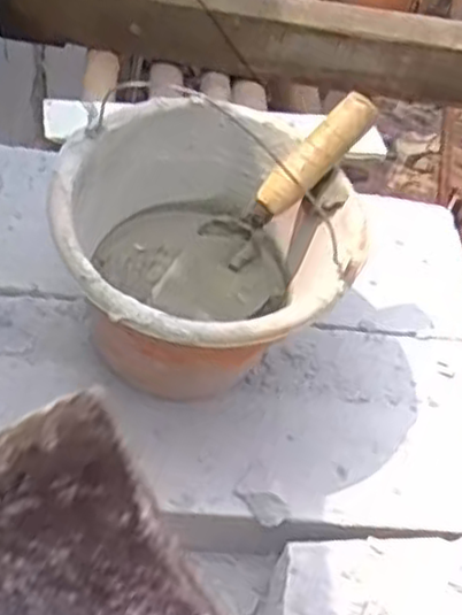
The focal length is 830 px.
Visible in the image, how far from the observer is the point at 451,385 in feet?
2.61

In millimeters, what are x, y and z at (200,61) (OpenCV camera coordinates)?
(-48, -388, 1284)

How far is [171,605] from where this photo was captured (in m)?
0.19

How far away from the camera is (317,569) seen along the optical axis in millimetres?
656

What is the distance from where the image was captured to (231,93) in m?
1.31

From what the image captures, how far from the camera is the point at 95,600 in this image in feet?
0.62

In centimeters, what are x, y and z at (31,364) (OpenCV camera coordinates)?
(-17.3, 4.9, 71.9)

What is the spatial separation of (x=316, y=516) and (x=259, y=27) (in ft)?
2.63

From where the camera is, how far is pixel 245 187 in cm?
75.7

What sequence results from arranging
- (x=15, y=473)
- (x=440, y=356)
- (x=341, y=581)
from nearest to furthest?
(x=15, y=473)
(x=341, y=581)
(x=440, y=356)

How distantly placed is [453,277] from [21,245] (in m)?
0.45

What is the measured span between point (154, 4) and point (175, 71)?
11.4 centimetres

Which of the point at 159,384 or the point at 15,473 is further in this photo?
the point at 159,384

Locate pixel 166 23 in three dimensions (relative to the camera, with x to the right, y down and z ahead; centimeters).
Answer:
(-9.9, -43.5, 124.1)

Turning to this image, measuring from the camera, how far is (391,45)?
122.8 cm

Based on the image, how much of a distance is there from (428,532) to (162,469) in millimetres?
223

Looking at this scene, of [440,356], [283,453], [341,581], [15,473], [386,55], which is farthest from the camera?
[386,55]

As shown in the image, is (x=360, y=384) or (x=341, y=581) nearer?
(x=341, y=581)

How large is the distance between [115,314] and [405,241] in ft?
1.45

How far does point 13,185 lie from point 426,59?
703 millimetres

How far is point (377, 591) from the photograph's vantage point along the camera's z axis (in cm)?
65.4

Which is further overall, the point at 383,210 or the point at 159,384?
the point at 383,210

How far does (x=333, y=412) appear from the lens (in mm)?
760
